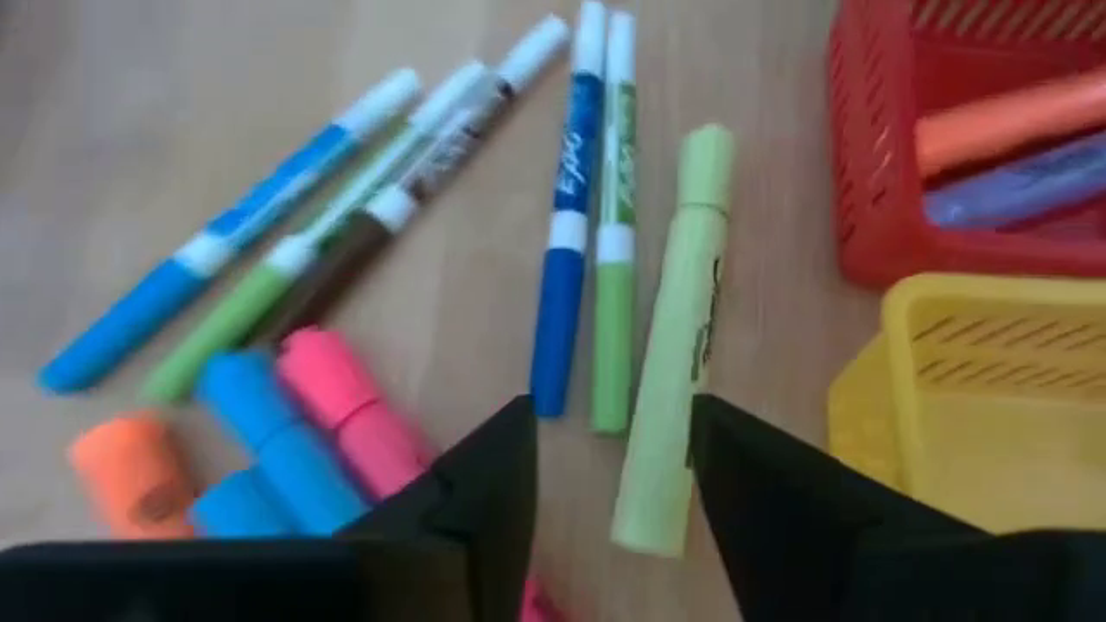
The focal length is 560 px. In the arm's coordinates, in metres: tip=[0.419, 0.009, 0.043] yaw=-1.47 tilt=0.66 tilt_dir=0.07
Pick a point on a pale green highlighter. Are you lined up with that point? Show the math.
Pale green highlighter: pixel (673, 361)
Where the gripper would land if it went straight down: (589, 439)
Offset right in the picture ≈ 0.021 m
Offset up in the picture ≈ 0.019 m
Picture right, in the arm's axes = (cos(yaw), sin(yaw)) = (cos(-1.47), sin(-1.47)) = (0.101, -0.995)
Picture up, in the arm's axes = (-sin(yaw), cos(yaw)) = (0.995, 0.101)
Move = offset right · picture right + offset up · picture up = 0.021 · (0.101, -0.995) + 0.019 · (0.995, 0.101) = (0.021, -0.019) m
Goal = tip + move = (0.419, 0.009) + (0.021, -0.019) = (0.440, -0.010) m
Length of the move = √(0.021² + (-0.019)²) = 0.028 m
Lined up (within 0.02 m)? 0.028 ≥ 0.02, so no
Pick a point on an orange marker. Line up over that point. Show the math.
Orange marker: pixel (1013, 118)
Where the gripper would land if it went straight down: (589, 439)
Offset right in the picture ≈ 0.124 m
Offset up in the picture ≈ 0.089 m
Picture right, in the arm's axes = (cos(yaw), sin(yaw)) = (cos(-1.47), sin(-1.47)) = (0.101, -0.995)
Picture up, in the arm's axes = (-sin(yaw), cos(yaw)) = (0.995, 0.101)
Move = offset right · picture right + offset up · picture up = 0.124 · (0.101, -0.995) + 0.089 · (0.995, 0.101) = (0.101, -0.114) m
Goal = tip + move = (0.419, 0.009) + (0.101, -0.114) = (0.520, -0.105) m
Length of the move = √(0.101² + (-0.114)²) = 0.152 m
Lined up to begin with (within 0.02 m)? 0.152 ≥ 0.02, so no
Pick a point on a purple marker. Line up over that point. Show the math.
Purple marker: pixel (1020, 182)
Where the gripper would land if it went straight down: (589, 439)
Offset right in the picture ≈ 0.124 m
Offset up in the picture ≈ 0.071 m
Picture right, in the arm's axes = (cos(yaw), sin(yaw)) = (cos(-1.47), sin(-1.47)) = (0.101, -0.995)
Picture up, in the arm's axes = (-sin(yaw), cos(yaw)) = (0.995, 0.101)
Move = offset right · picture right + offset up · picture up = 0.124 · (0.101, -0.995) + 0.071 · (0.995, 0.101) = (0.083, -0.116) m
Goal = tip + move = (0.419, 0.009) + (0.083, -0.116) = (0.502, -0.107) m
Length of the move = √(0.083² + (-0.116)²) = 0.143 m
Lined up to begin with (within 0.02 m)? 0.143 ≥ 0.02, so no
